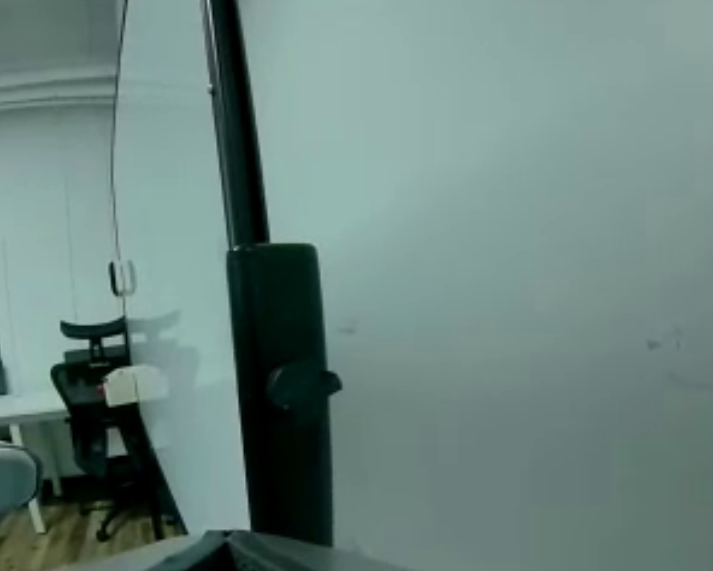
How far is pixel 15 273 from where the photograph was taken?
5.902 ft

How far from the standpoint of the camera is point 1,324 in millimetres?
1689

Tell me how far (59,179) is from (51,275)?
28.91 inches

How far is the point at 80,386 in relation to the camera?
4.515 ft

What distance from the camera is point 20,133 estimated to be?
1893 millimetres

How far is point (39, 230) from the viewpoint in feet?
6.321

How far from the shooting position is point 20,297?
5.898 feet

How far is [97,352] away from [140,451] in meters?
0.597

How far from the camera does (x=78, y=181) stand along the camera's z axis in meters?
2.112

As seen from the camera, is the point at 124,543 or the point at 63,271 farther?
the point at 63,271

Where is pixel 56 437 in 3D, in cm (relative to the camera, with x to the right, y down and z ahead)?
(-198.1, 100.5, 174.3)

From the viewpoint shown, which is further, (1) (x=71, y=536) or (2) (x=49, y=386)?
(2) (x=49, y=386)

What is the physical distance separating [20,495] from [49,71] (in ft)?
9.510

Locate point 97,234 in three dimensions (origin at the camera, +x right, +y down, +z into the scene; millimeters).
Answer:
(-1778, -433, 2151)

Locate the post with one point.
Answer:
(283,384)

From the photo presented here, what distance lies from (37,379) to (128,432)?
3.507 feet

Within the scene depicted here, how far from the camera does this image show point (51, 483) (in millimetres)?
1656
